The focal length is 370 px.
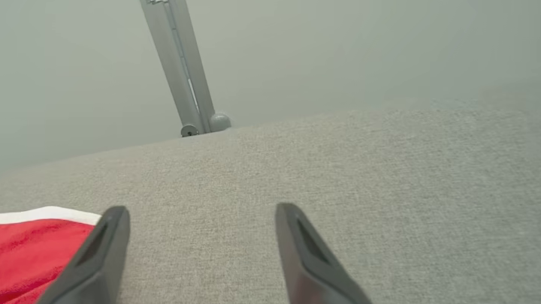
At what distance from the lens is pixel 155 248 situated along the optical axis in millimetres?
247

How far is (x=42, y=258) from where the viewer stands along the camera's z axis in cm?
20.2

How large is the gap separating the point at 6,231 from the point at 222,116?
55.3cm

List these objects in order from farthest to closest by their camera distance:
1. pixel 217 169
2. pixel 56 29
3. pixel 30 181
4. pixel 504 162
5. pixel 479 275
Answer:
pixel 56 29, pixel 30 181, pixel 217 169, pixel 504 162, pixel 479 275

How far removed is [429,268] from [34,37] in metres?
0.732

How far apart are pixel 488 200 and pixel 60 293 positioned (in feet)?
0.820

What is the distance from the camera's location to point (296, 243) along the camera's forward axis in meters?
0.092

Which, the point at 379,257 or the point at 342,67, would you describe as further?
the point at 342,67

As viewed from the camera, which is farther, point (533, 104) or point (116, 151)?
point (116, 151)

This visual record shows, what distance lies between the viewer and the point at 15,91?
69.2 cm

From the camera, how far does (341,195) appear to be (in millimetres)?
270

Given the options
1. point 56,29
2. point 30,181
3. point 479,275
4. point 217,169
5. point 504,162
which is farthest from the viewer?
point 56,29

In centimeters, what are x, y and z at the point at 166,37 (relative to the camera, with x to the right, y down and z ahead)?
(-18.3, -20.5, 65.8)

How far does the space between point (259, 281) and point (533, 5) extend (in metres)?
0.658

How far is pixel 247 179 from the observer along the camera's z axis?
12.03 inches

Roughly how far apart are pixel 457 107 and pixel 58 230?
340 mm

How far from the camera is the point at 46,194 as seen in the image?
1.116 ft

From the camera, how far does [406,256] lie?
22.0 centimetres

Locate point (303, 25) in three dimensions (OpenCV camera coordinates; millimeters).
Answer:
(51, -208, 658)

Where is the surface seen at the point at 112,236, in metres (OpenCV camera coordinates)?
(-0.039, 0.021, 0.086)

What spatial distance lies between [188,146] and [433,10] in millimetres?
473

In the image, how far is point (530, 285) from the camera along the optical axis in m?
0.198

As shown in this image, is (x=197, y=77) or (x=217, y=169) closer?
(x=217, y=169)
